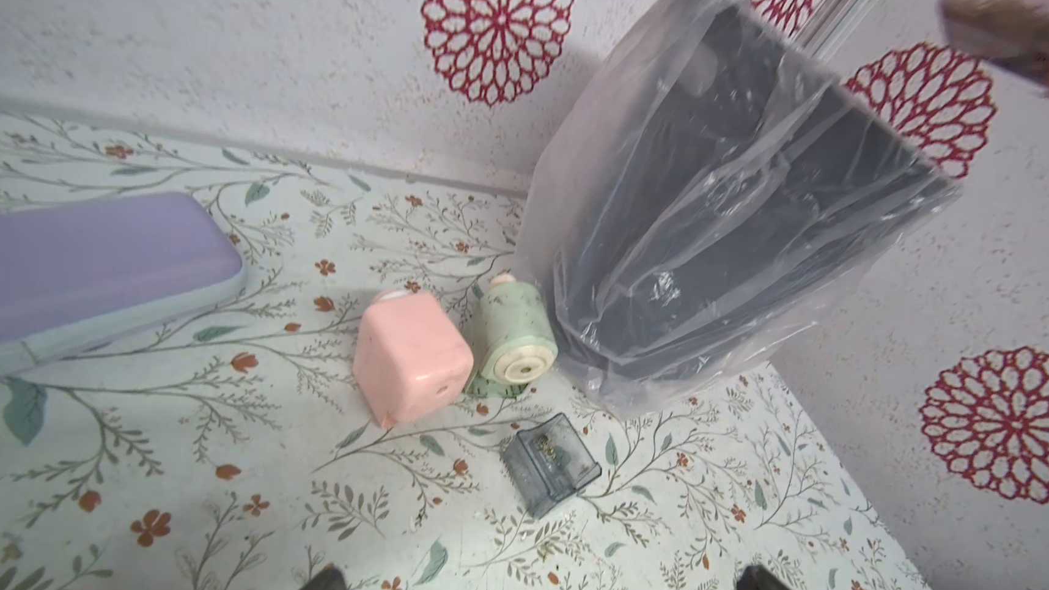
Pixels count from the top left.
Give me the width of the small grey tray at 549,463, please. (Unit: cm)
6.2 centimetres
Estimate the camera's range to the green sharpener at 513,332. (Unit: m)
0.296 metres
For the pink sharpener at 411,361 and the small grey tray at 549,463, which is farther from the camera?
the small grey tray
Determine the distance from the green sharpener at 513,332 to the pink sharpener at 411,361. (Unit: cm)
7.6 centimetres
